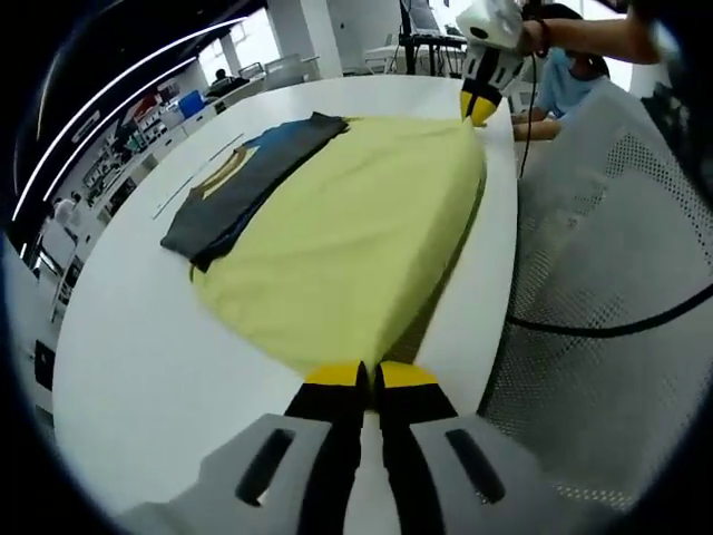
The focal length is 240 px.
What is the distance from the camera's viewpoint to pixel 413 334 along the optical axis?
0.144 m

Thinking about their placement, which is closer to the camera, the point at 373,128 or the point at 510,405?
the point at 510,405

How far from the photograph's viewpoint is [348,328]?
0.145 m

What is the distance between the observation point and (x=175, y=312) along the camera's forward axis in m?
0.183

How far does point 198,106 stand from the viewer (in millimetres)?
1585

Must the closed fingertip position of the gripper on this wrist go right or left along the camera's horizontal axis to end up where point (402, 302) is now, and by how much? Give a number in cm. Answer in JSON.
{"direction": "right", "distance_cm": 2.5}

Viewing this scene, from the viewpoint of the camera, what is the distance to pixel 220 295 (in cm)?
18.0

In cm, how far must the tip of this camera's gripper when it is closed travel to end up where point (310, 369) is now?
4.0

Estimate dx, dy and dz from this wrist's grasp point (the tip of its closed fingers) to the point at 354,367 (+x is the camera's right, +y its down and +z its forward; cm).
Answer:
(-0.3, -0.1, -2.0)

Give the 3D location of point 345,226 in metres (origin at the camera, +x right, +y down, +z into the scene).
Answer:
(-0.018, -0.031, 0.200)

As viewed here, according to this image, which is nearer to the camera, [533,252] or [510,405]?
[510,405]

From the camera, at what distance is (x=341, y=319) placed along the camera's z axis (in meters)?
0.152

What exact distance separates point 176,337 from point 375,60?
3308 millimetres

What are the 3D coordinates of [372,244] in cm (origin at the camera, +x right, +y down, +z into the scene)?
(0.5, -1.4, 18.4)

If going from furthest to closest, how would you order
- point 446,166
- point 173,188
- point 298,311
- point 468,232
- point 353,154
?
point 173,188 > point 353,154 > point 446,166 > point 468,232 > point 298,311

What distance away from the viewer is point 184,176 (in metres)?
0.398

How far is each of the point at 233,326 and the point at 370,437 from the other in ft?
0.435

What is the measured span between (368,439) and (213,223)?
27.5 centimetres

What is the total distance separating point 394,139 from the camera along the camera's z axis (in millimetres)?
282

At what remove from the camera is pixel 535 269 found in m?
0.154

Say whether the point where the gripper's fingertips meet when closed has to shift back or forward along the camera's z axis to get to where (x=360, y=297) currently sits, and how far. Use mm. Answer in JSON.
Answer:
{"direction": "forward", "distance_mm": 33}

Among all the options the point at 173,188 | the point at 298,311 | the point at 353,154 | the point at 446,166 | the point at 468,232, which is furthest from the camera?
the point at 173,188

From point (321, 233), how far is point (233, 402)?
0.517ft

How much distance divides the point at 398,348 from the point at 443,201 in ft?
0.409

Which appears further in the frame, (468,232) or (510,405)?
(468,232)

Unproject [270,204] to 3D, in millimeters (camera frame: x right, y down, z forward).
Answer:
(-106, -64, 239)

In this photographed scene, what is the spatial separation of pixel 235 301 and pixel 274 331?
0.051 m
